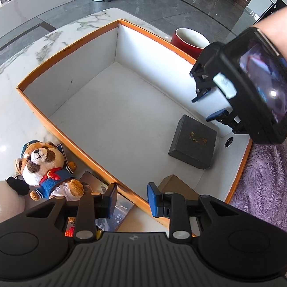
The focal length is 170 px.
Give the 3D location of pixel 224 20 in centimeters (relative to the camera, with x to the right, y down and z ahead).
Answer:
(103.6, -153.1, 145.6)

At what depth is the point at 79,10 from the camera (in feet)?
3.200

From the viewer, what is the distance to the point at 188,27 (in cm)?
115.2

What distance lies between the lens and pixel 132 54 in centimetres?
27.9

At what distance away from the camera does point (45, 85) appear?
19.2 cm

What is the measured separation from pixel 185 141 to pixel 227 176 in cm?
8.7

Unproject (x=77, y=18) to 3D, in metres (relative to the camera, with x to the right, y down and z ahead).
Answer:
(-0.498, -0.992, 0.938)

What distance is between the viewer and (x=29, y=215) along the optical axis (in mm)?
64

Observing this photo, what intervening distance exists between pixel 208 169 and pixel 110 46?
27.9 cm

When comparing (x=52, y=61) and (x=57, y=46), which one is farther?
(x=57, y=46)

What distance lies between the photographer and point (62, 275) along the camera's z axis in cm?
3.4

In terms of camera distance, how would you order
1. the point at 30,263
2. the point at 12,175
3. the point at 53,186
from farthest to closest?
the point at 12,175
the point at 53,186
the point at 30,263

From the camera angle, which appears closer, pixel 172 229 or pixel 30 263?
pixel 30 263

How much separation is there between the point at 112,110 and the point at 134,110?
0.040 meters

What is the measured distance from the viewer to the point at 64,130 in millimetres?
250

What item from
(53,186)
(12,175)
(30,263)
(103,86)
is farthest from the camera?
(103,86)

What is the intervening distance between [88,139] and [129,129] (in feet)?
0.232

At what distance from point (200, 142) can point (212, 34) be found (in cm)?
152.1

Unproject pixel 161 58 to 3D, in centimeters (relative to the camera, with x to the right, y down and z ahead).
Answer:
(3.1, -14.2, 25.2)

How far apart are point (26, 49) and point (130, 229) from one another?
1.577ft

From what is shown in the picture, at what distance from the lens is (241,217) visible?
65mm

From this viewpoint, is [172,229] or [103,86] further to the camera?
[103,86]

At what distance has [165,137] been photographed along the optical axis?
0.284 m
